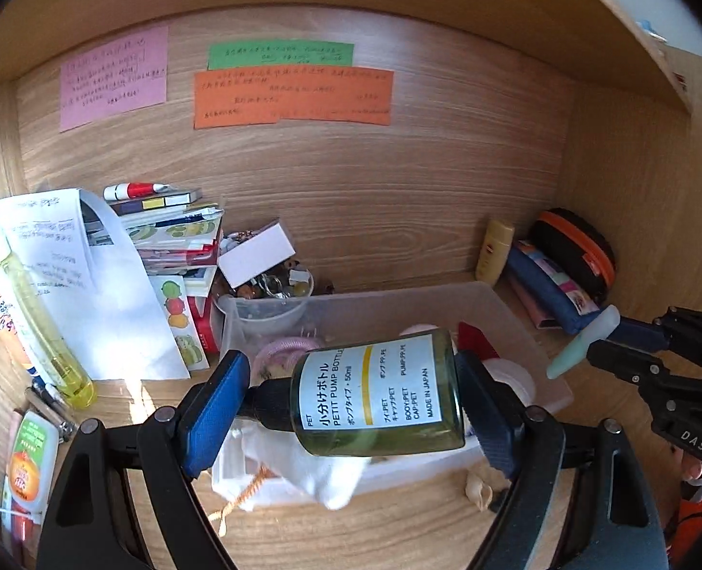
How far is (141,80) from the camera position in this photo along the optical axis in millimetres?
186

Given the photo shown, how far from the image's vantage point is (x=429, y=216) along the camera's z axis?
1.238 ft

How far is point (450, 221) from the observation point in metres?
0.391

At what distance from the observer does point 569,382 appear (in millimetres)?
269

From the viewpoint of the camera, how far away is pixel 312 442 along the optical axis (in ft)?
0.280

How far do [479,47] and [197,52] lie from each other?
319 mm

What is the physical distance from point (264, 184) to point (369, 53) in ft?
0.602

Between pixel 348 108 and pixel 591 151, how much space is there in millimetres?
374

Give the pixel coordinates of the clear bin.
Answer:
(510, 315)

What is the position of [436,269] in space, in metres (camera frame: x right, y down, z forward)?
(0.128, -0.022, 0.433)

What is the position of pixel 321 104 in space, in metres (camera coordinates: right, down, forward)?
(-0.031, -0.186, 0.263)

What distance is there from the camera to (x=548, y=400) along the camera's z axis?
0.188 metres

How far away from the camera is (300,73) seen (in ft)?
0.778

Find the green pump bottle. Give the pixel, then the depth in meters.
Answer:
[380, 392], 0.078 meters

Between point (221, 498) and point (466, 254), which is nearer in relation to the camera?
point (221, 498)

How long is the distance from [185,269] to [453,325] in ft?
0.922

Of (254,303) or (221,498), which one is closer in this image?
(221,498)

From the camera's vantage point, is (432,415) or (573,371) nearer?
(432,415)

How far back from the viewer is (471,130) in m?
0.318
